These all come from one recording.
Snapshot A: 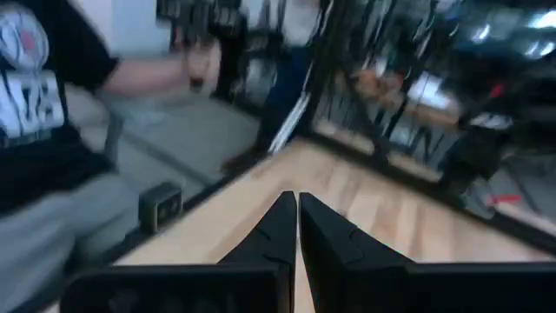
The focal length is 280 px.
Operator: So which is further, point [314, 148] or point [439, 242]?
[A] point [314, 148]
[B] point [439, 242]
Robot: A
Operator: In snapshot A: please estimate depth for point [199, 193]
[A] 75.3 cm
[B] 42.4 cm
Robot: B
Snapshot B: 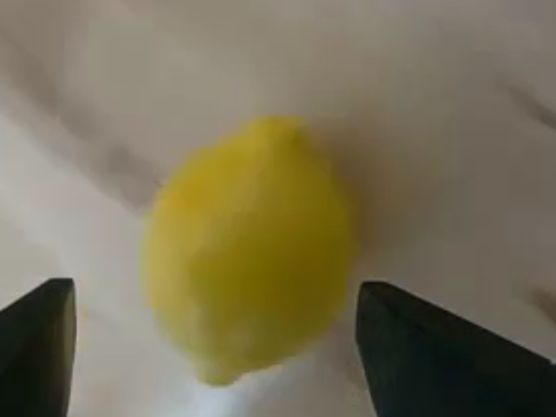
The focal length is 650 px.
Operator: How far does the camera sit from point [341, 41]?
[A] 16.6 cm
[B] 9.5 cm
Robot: A
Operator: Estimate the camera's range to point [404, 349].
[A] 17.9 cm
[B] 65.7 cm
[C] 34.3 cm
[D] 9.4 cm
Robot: D
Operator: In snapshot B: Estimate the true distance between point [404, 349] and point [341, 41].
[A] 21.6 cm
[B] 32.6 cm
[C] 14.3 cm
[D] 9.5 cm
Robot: D
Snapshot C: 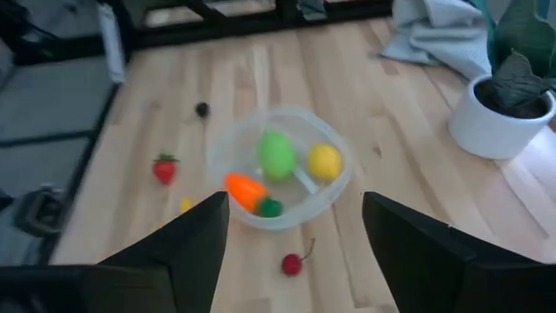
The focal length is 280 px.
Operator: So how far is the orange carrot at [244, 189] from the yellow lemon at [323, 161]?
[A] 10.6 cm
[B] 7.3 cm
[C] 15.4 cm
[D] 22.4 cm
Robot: A
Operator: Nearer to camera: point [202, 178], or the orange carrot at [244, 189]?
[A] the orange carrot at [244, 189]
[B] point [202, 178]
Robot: A
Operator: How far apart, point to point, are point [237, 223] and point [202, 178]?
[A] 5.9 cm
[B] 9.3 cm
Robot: B
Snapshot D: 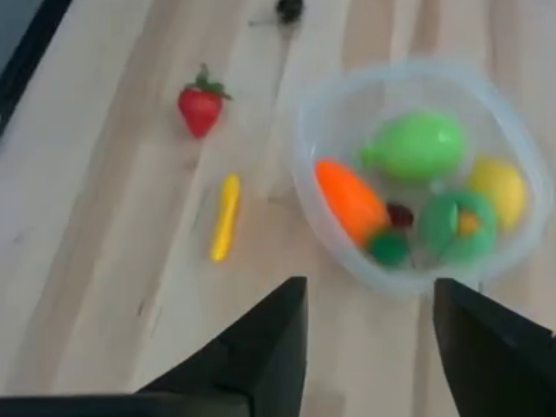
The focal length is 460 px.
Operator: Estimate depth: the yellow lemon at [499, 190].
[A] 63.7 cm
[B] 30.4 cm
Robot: B
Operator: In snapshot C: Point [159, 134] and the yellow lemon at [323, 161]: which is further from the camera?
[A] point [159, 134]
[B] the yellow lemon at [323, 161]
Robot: A
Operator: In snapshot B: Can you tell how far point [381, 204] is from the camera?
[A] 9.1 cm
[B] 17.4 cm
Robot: B
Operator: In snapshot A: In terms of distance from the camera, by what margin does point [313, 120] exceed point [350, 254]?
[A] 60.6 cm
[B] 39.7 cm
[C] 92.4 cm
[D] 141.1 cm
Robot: A
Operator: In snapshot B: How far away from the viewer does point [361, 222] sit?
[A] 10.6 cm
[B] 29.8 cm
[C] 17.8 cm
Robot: C
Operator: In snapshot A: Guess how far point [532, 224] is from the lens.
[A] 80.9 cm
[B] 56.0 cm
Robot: B
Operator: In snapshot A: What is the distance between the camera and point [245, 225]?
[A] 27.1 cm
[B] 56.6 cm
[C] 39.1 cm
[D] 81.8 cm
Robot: C
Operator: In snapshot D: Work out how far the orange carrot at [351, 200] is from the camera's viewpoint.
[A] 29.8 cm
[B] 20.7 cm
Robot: A
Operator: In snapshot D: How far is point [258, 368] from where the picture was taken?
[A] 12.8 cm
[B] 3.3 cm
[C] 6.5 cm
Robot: C
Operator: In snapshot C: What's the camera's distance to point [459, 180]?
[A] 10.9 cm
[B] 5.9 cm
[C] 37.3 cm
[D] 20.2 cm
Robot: C
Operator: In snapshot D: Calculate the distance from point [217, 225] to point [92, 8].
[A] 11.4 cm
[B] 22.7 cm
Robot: B
